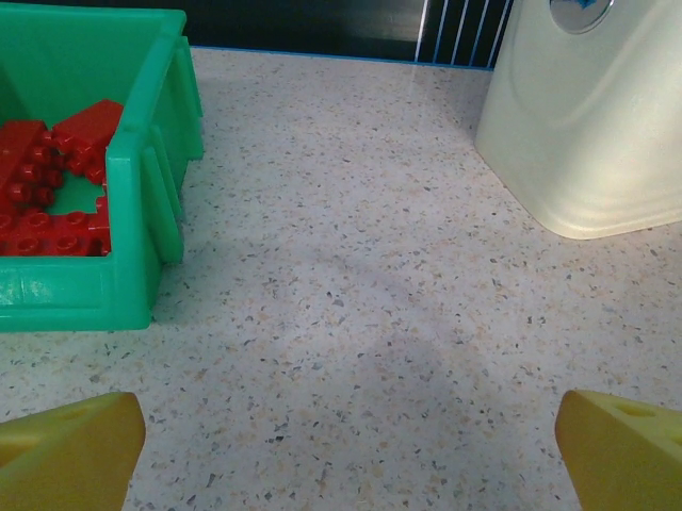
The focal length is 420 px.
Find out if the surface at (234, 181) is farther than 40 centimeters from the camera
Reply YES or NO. NO
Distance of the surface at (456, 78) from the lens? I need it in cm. Somewhere near 37.4 centimeters.
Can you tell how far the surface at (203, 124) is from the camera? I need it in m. 0.304 meters or so.
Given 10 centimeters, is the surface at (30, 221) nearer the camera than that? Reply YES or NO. NO
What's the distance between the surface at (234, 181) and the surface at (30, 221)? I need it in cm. About 10.9 centimeters.
